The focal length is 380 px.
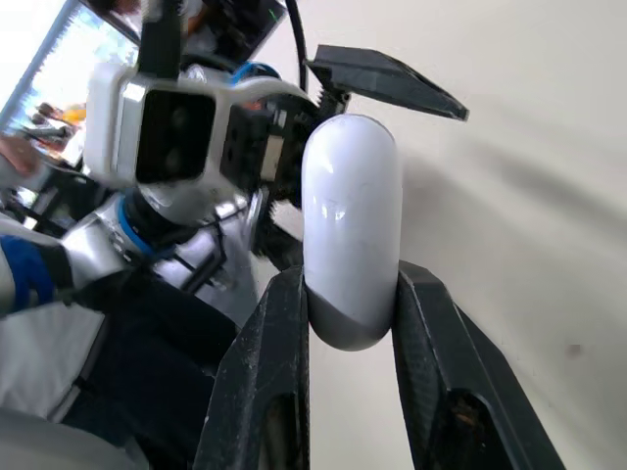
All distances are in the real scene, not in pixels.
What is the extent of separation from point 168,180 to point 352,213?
11.3 centimetres

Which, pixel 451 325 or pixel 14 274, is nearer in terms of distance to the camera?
pixel 451 325

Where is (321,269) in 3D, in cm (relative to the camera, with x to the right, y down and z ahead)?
(0.1, 0.7, 7.9)

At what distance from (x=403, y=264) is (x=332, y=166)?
0.096 ft

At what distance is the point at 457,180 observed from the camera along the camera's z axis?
0.244 metres

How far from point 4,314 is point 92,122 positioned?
231mm

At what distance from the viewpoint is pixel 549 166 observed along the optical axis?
20.4 centimetres

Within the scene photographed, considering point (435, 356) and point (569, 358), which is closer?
point (435, 356)

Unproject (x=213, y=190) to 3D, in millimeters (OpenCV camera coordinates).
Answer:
(-53, -24, 198)

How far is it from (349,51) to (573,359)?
16.3cm

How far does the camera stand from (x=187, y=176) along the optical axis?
170mm

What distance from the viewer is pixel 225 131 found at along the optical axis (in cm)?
17.9

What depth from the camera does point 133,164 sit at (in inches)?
5.75

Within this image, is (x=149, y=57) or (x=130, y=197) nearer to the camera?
(x=149, y=57)

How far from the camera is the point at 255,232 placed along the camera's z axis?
184mm

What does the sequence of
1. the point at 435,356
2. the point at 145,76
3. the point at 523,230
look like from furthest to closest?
the point at 523,230, the point at 145,76, the point at 435,356

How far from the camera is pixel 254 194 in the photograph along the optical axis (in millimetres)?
177

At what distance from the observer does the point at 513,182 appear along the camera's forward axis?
21.5cm

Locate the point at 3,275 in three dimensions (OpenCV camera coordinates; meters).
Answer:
(-0.229, 0.029, 0.278)

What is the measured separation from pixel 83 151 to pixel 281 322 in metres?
0.129

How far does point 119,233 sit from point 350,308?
0.272 metres

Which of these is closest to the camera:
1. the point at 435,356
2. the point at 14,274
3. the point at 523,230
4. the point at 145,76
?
the point at 435,356

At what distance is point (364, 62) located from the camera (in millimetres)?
156
